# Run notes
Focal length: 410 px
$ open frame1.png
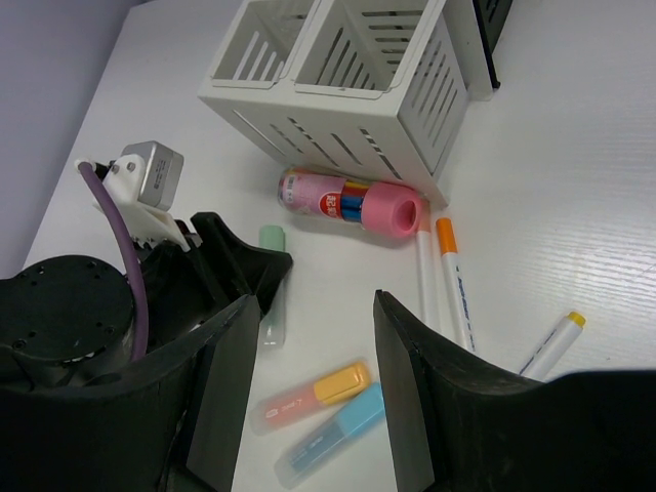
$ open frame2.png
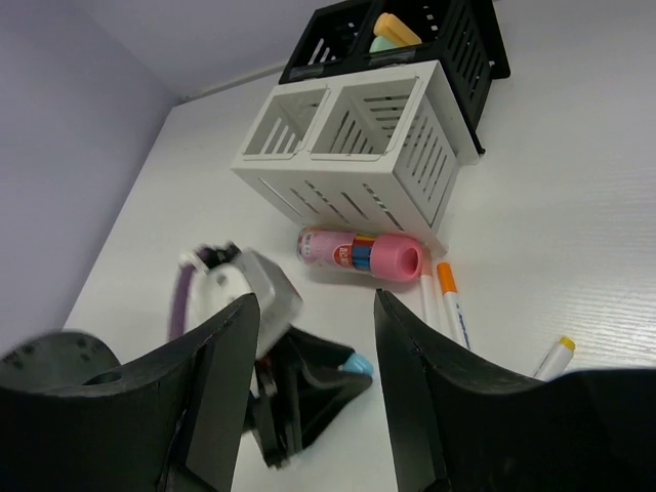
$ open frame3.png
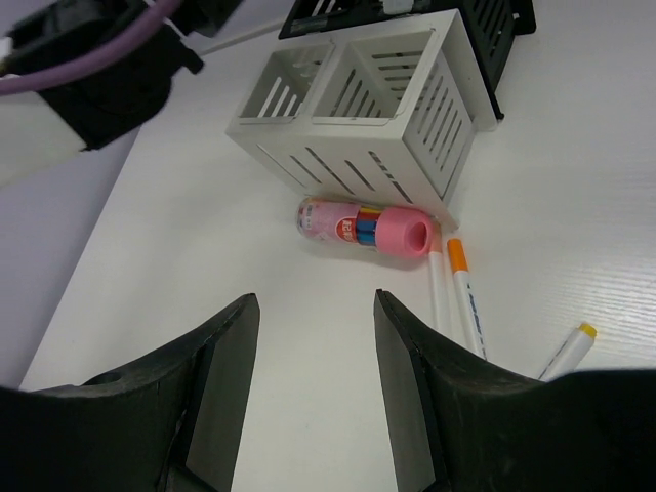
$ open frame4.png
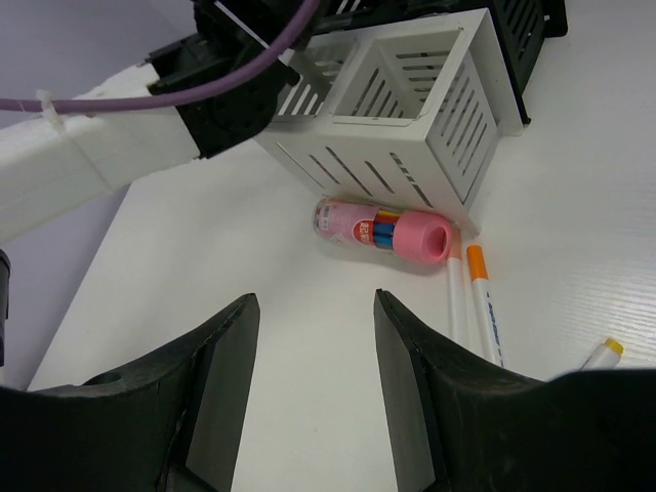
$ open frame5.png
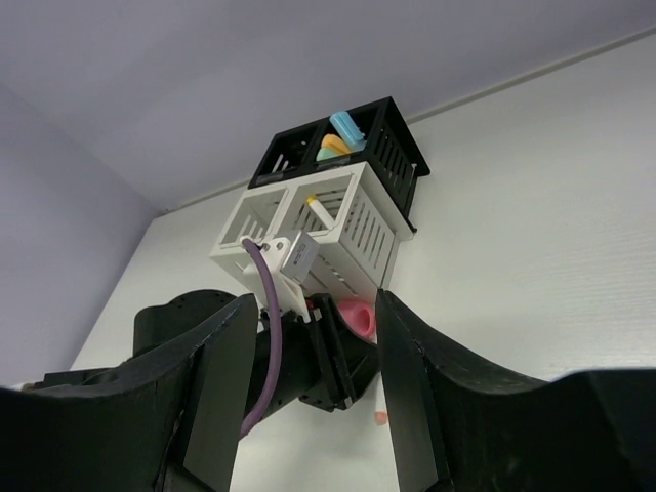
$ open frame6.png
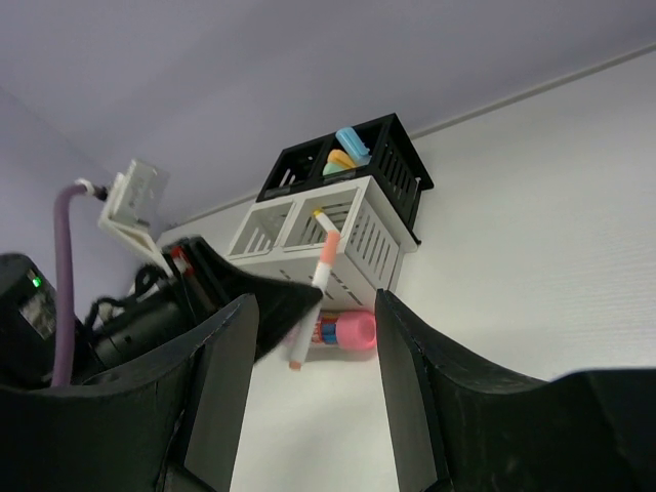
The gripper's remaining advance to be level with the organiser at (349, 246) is 171 mm.
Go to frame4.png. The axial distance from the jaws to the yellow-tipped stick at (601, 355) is 28 mm.
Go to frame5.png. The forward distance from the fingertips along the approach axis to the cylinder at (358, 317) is 139 mm.
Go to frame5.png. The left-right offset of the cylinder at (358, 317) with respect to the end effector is 36 mm right.
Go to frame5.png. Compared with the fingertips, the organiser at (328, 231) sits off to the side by 5 mm right.
